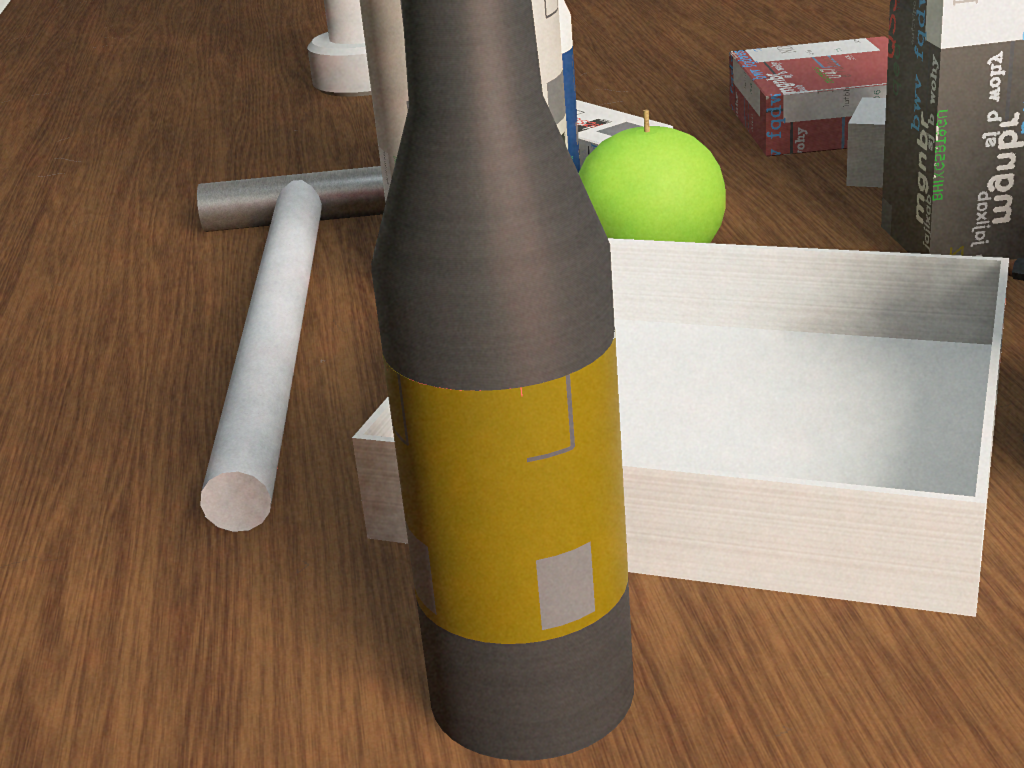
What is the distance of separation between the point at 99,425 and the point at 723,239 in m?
0.32

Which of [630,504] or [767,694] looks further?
[630,504]

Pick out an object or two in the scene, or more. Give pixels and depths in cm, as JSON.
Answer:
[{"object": "hammer", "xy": [270, 323], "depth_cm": 60.7}]

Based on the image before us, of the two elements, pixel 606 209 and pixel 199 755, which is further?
pixel 606 209

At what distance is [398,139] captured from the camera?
628 millimetres

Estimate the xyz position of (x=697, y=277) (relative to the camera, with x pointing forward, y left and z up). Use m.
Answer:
(0.613, -0.080, 0.046)

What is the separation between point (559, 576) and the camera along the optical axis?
0.36 metres

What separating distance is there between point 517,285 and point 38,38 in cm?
109.9

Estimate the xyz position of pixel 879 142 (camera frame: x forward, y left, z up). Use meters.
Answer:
(0.756, -0.197, 0.129)

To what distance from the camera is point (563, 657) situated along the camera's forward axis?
1.232 feet

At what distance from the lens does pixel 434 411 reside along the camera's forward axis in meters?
0.34

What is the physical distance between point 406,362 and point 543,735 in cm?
11.4

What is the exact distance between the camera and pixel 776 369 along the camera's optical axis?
0.58 meters

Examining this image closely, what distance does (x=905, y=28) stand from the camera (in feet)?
2.13

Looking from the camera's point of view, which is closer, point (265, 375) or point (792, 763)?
point (792, 763)

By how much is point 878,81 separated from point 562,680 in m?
0.55

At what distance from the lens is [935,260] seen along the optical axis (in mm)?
575

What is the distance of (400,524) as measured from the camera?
1.602 ft
